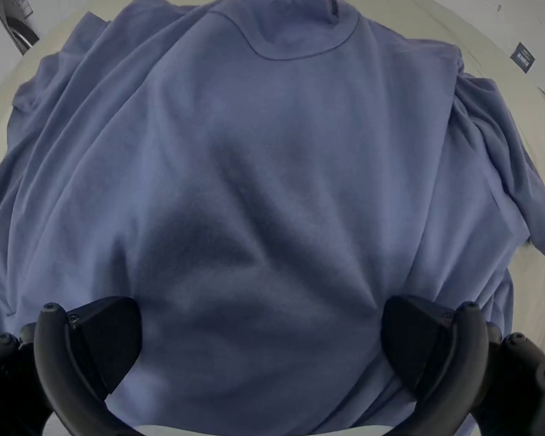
Q1. Find the distance between point <124, 163> and the camera.
(a) 0.159 metres (b) 0.051 metres (c) 0.090 metres (d) 0.279 metres
A1. c

Q2. Estimate, in the real 3D scene, the distance from point <203, 91> to point <215, 226>.
(a) 0.071 metres (b) 0.041 metres
A2. a

Q3. What is the direct line distance between point <377, 224> and point <124, 163>?
(a) 0.126 metres (b) 0.198 metres
A3. a

Q4. How far apart are point <274, 349> and point <318, 355> in real space, point to point?
A4. 0.019 metres.

Q5. Need depth of point <215, 226> from the camera.
(a) 0.025 metres (b) 0.087 metres (c) 0.163 metres (d) 0.047 metres
A5. b

Q6. Work out how far point <377, 224> is from the camera's viewpoint.
(a) 0.057 metres (b) 0.089 metres
A6. b

Q7. Estimate how far from the lens point <318, 355> is.
(a) 0.081 metres (b) 0.160 metres
A7. a

